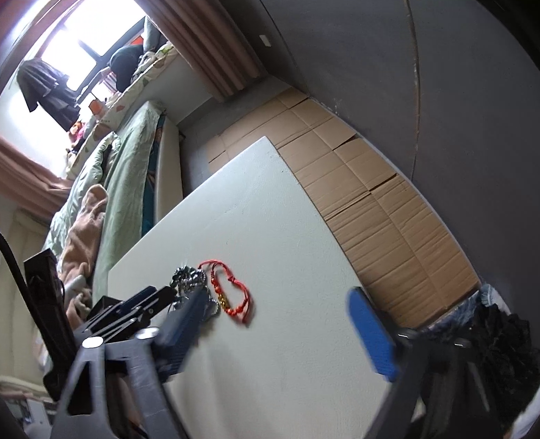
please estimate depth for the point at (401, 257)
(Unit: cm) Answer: 51.9
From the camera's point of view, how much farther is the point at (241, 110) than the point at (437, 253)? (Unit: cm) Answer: 84.2
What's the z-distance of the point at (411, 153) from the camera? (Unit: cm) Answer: 50.7
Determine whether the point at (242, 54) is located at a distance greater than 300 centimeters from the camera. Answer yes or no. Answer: No
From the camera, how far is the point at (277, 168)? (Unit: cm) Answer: 25.0
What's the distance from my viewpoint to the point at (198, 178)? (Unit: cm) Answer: 115.7
